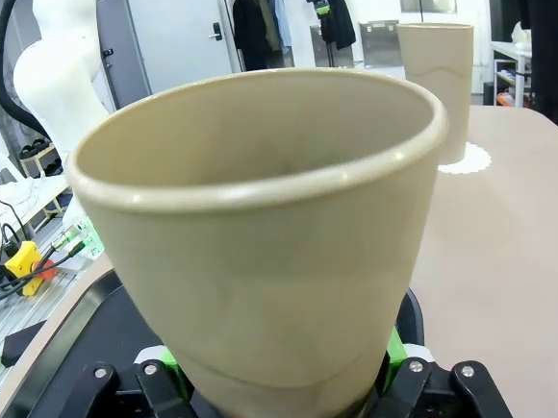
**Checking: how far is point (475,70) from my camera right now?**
3040 millimetres, roughly.

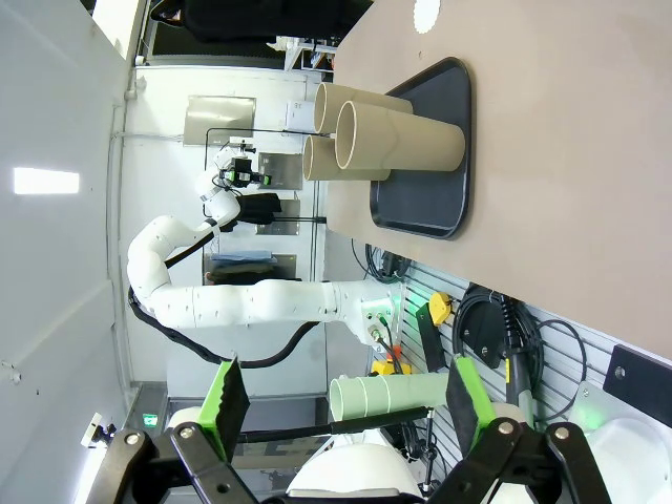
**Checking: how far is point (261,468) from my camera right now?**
3164 millimetres, roughly.

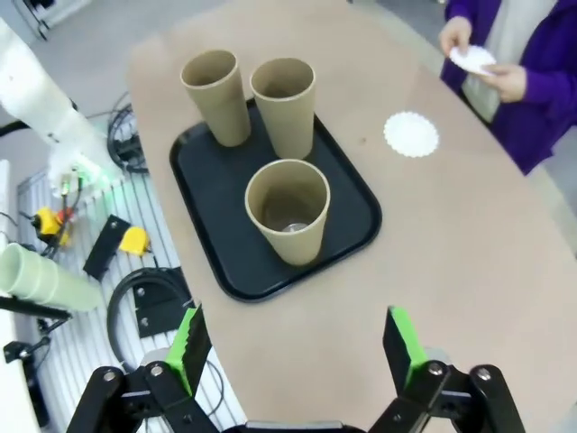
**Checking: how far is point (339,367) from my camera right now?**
409 millimetres, roughly.

